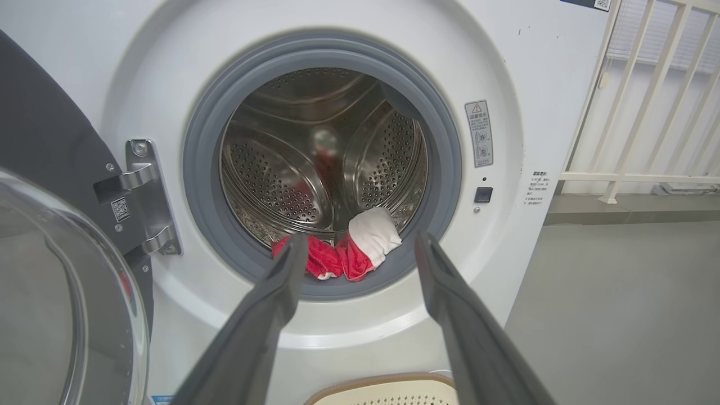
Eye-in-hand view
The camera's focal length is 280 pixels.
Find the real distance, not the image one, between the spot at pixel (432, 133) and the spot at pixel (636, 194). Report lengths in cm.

188.7 cm.

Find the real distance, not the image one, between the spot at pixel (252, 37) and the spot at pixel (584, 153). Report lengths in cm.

170.9 cm.

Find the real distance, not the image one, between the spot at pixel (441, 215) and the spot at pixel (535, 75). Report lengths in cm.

19.0 cm.

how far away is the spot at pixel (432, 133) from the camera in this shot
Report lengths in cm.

31.4 cm.

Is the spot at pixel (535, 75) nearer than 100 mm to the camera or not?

Nope.

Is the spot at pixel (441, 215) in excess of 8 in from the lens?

Yep.

